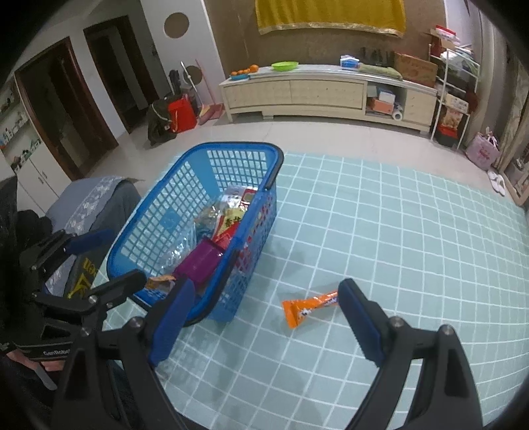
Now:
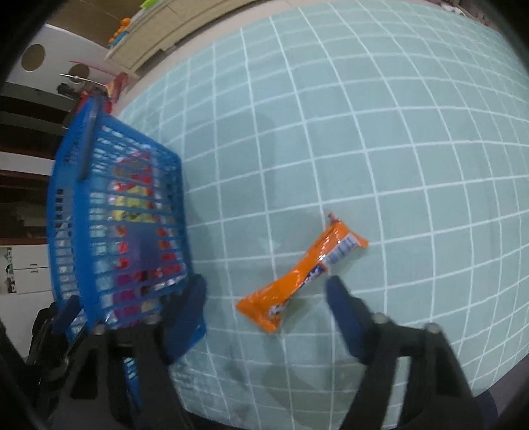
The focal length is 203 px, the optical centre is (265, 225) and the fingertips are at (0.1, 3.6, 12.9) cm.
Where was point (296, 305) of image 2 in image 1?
[308, 321]
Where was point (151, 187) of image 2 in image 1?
[264, 217]
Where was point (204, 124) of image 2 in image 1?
[299, 204]
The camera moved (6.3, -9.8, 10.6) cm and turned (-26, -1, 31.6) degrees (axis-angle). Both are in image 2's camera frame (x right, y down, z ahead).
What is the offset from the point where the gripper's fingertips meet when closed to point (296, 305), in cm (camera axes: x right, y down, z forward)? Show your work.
In image 1: (308, 321)
Lens distortion: small
With the camera's turn undone = (308, 321) rotated by (26, 1, -31.6) degrees = (326, 193)
Disparity in y = 193 − 305 = -112 px
Pixels from centre = 193 − 225 = -32 px
Depth = (focal length × move down − pixels from centre × move ahead) / disparity = (203 × (-9.8) − (-32) × 10.6) / (-112) = (-1989.4 − (-339.2)) / (-112) = -1650.2 / (-112) = 14.7 cm
Right of the camera ≈ 2.3 cm
Down from the camera ≈ 6.2 cm
Offset = (right, down, depth) − fingertips = (2.3, 6.2, 14.7) − (0.1, 3.6, 12.9) = (2.2, 2.6, 1.8) cm
If I closed now, would that point be between the fingertips? no
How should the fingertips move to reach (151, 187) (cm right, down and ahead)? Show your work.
In image 1: (264, 217)
Lens distortion: too large to triangulate
Depth by eye ≈ 15.4 cm
Right of the camera ≈ -9.9 cm
Down from the camera ≈ -3.3 cm
Offset = (right, down, depth) − fingertips = (-9.9, -3.3, 15.4) − (0.1, 3.6, 12.9) = (-10.0, -6.9, 2.5) cm
If I closed now, would that point be between the fingertips? no
